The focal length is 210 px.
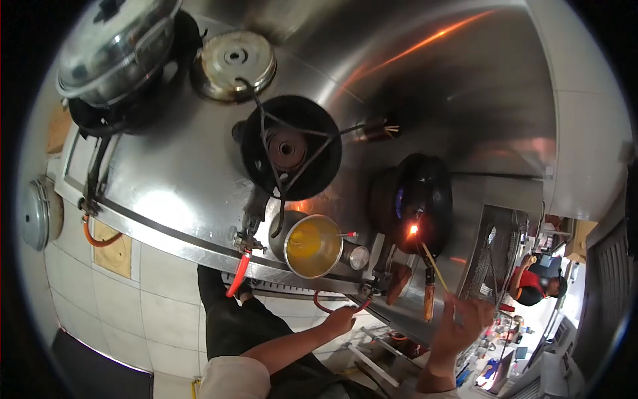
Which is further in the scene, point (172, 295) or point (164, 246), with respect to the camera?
point (172, 295)

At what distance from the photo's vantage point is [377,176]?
597 mm

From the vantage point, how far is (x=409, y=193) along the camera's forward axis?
0.532 meters

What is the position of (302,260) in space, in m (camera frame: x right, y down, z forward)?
(-0.069, 0.129, 0.504)

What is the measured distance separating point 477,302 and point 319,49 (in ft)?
4.193

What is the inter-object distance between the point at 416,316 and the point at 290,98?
3.374 feet

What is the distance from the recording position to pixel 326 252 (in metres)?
0.531

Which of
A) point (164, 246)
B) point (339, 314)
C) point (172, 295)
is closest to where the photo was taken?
point (164, 246)

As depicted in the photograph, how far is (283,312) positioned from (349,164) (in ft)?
3.312

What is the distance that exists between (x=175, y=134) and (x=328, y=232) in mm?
449

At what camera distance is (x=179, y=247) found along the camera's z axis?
35.5 centimetres

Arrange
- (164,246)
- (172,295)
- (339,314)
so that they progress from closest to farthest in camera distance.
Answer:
(164,246)
(339,314)
(172,295)

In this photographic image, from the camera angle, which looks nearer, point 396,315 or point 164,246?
point 164,246

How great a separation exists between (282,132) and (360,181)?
0.275 m

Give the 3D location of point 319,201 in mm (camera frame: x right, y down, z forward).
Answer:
(-27, -21, 549)

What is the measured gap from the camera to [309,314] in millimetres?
1186

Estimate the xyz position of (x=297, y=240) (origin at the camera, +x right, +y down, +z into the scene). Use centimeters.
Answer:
(-8.1, 7.6, 49.9)

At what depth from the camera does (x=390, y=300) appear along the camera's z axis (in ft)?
2.352

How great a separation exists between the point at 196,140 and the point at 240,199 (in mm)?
178

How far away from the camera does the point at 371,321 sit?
1870 millimetres

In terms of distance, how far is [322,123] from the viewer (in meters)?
0.427

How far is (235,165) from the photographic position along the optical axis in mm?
423
